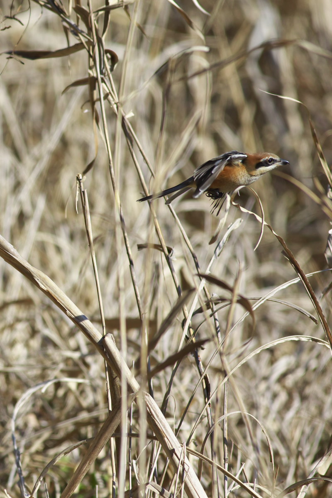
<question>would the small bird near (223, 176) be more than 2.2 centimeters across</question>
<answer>yes</answer>
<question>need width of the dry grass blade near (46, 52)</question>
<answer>About 1.0 centimeters across.</answer>
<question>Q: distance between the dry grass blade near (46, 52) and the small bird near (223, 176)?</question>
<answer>It comes to 28.9 centimeters.</answer>
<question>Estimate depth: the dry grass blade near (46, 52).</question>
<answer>About 88.4 centimeters from the camera.</answer>
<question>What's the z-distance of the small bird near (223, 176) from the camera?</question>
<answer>About 82.1 centimeters from the camera.</answer>
